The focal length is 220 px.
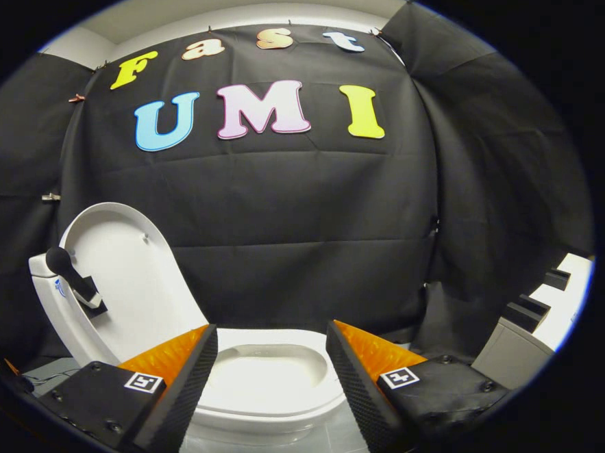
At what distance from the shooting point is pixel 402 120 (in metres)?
0.84

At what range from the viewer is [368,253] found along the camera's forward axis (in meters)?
0.85

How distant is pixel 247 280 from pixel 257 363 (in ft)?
1.26

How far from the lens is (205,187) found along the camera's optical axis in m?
0.77

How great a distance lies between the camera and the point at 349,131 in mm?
814

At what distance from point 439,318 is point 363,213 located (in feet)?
2.09

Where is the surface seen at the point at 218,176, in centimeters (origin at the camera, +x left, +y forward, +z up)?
(30.2, 76.9, 21.5)

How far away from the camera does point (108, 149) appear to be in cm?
68.8

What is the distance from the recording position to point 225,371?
423 millimetres

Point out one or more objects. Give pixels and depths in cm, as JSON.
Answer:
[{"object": "bowl", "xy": [269, 373], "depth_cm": 44.6}]

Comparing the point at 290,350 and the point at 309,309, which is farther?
the point at 309,309

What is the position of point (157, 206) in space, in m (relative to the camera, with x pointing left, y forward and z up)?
(0.559, 0.740, 0.096)

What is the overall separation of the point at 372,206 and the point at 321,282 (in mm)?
386

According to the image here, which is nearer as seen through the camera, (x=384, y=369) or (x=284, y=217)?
(x=384, y=369)

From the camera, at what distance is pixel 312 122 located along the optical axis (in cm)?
79.6

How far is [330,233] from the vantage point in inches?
32.51

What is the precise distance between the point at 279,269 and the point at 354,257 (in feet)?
0.96

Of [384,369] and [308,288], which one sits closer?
[384,369]
